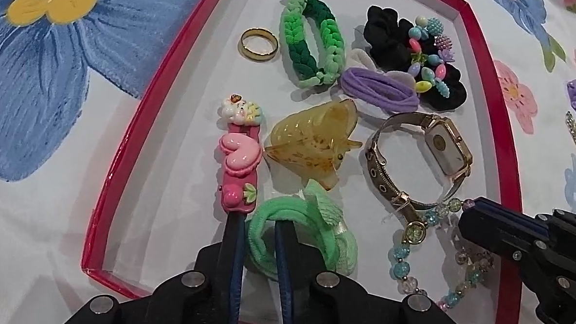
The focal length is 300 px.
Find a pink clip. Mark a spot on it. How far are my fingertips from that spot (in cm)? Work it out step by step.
Where the fingertips would meet: pixel (258, 224), depth ≈ 13.1 cm
Pink clip: pixel (241, 145), depth ≈ 13.3 cm
Forward = object depth - fingertip depth = 13.3 - 13.1 = 0.2 cm
Right of the fingertips ≈ -0.7 cm
Down from the fingertips ≈ -3.5 cm
Distance = √(forward² + right² + down²) = √(0.2² + (-0.7)² + (-3.5)²) = 3.6 cm
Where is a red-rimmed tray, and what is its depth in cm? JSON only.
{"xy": [157, 211], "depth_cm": 12.5}
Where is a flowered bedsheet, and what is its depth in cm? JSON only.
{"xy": [22, 55], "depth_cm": 13.9}
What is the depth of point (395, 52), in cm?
17.7
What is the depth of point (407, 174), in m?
0.155
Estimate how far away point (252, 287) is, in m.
0.118
